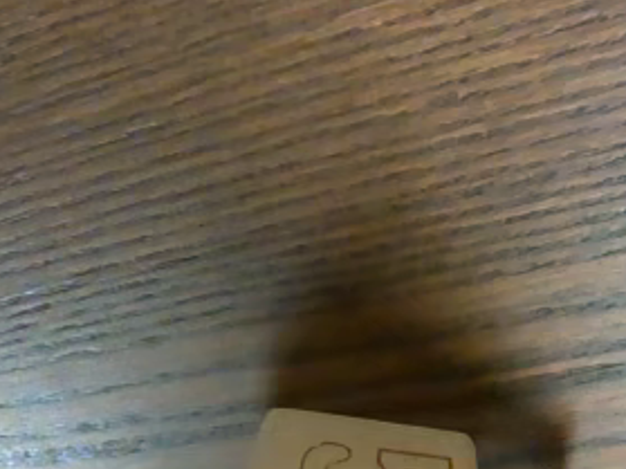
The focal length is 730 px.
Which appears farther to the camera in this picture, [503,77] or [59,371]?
[59,371]

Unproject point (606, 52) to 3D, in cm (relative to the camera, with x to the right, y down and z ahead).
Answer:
(3.5, -2.2, 8.6)

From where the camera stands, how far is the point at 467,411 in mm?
102

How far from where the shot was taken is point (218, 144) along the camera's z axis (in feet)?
0.318

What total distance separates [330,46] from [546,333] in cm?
4.7

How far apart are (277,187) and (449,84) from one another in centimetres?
2.6

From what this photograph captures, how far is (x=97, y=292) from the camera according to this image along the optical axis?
0.105 m

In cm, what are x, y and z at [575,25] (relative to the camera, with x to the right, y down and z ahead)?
(3.1, -2.5, 8.5)

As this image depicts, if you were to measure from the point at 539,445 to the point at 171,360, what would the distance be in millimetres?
54

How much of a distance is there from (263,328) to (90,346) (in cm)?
2.6

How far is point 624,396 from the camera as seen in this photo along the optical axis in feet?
0.318

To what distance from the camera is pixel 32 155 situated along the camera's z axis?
0.330 ft

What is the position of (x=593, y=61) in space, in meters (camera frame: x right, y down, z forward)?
(0.034, -0.021, 0.086)

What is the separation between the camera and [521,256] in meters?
0.094

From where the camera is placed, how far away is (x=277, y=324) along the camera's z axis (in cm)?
10.2

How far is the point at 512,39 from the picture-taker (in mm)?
87

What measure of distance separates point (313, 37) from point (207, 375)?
50mm

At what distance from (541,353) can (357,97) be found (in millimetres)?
42

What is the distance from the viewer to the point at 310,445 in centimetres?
9.5
